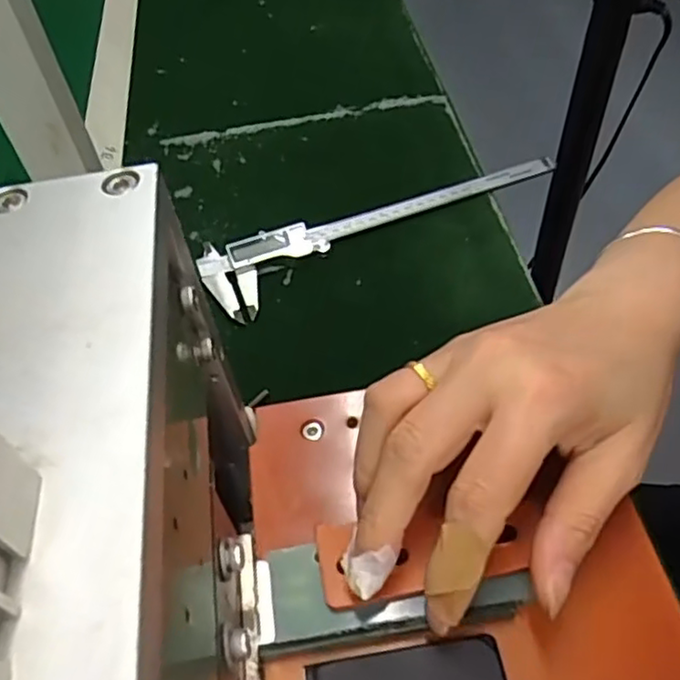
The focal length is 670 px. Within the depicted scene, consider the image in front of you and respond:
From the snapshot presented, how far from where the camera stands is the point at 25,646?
0.11 meters

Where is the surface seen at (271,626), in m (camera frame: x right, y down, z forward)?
(-0.023, 0.094, 0.226)

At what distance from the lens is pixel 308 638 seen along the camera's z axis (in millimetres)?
224

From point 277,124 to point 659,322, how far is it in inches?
16.53

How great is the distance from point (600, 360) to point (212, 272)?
12.36 inches

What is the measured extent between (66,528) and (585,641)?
18.6 cm

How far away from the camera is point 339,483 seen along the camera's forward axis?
270 mm

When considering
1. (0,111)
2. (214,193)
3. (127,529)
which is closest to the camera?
(127,529)

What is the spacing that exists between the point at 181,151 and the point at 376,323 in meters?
0.26

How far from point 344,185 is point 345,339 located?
18.6cm

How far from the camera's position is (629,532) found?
9.65 inches

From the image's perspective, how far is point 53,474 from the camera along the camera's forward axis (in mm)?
125

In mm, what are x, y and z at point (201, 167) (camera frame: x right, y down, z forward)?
(-119, -148, 561)

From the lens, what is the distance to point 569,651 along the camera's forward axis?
0.23 meters

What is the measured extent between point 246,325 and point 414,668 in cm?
27.5

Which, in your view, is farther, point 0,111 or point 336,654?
point 0,111

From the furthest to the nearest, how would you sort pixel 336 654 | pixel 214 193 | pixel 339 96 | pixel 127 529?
pixel 339 96, pixel 214 193, pixel 336 654, pixel 127 529

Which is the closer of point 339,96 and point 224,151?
point 224,151

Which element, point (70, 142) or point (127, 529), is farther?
point (70, 142)

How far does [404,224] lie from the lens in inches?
19.65

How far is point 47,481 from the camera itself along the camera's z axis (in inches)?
4.90

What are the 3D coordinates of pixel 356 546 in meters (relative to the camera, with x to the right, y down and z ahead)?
(0.005, 0.065, 0.218)

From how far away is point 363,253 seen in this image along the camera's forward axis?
1.582 ft
